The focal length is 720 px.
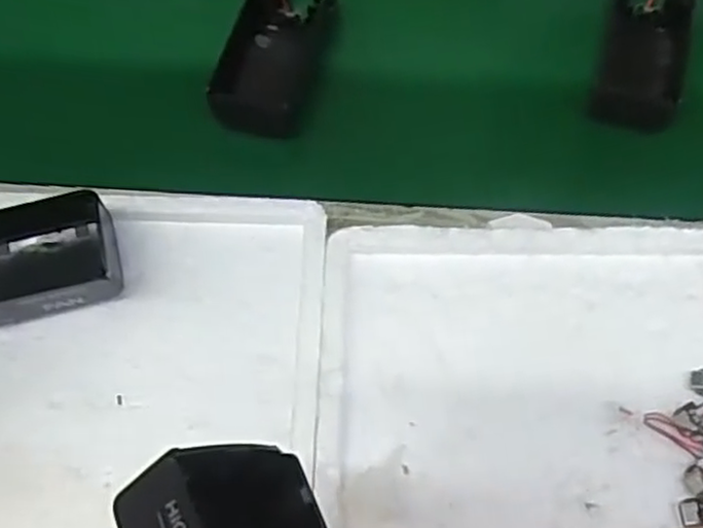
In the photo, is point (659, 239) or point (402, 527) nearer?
point (402, 527)

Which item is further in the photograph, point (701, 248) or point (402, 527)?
point (701, 248)

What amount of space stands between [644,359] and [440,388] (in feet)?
0.30

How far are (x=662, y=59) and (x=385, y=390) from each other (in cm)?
25.0

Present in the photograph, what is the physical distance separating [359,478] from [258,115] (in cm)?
20.0

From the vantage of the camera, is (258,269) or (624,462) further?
(258,269)

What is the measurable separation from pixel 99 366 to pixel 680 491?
0.816ft

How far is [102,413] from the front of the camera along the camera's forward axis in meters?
0.31

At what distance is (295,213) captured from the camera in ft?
1.10

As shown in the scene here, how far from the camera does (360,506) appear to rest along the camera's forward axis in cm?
28.3

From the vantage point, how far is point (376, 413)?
11.83 inches

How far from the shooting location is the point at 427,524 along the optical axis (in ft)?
0.93

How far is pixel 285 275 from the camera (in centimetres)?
32.7

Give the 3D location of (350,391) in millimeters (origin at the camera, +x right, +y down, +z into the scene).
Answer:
(0, 54, 304)

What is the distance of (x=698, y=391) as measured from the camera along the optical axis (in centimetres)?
29.7

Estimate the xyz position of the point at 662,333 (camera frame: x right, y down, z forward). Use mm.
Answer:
(137, 31, 311)

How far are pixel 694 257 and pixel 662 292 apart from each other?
2.2cm

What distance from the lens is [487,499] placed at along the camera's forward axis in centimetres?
28.6

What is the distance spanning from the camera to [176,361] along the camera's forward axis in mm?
316

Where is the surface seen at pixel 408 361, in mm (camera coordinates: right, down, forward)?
(25, 43, 310)

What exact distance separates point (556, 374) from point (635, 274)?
0.197 ft
